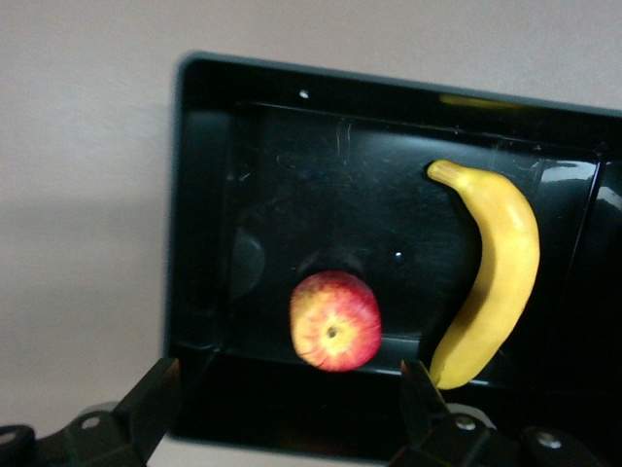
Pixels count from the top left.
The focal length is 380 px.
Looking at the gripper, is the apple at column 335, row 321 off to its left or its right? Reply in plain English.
To line up with the apple at column 335, row 321, the gripper must shift right.
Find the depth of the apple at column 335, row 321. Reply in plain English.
The range from the camera to the apple at column 335, row 321 is 26.4 cm.
